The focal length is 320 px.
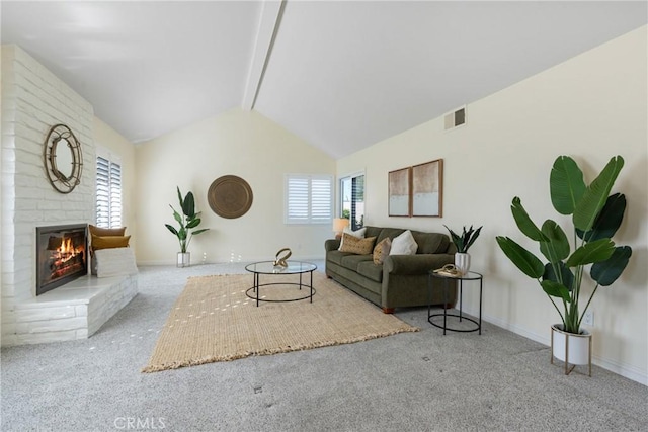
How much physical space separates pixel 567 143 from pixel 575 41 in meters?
0.74

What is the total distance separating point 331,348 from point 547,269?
1.79 meters

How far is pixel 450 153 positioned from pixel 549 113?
1231 millimetres

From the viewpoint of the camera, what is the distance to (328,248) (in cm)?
531

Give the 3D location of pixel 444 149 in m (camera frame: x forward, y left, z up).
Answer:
(3.96, -1.50, 0.83)

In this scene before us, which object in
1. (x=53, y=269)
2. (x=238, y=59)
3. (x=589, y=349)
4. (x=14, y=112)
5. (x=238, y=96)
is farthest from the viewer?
(x=238, y=96)

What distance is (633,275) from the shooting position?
84.4 inches

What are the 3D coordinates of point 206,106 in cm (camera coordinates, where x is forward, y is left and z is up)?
(600, 222, 206)

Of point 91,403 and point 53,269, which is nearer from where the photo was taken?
point 91,403

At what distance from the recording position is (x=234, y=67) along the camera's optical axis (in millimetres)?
4707

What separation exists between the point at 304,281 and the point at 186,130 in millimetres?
4144

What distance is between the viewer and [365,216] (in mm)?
6285

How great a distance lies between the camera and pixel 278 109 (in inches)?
247

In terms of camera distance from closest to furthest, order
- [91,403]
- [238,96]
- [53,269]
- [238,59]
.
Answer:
[91,403] < [53,269] < [238,59] < [238,96]

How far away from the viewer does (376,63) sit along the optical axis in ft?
11.8

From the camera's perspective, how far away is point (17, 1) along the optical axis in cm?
228

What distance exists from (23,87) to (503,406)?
4.30m

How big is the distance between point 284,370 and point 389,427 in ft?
2.75

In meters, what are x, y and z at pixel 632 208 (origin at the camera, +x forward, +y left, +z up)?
(2.14, -2.08, 0.05)

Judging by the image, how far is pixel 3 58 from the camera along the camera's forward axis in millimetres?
2611

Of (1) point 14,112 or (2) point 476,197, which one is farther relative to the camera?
(2) point 476,197

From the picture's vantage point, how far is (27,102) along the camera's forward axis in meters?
2.77
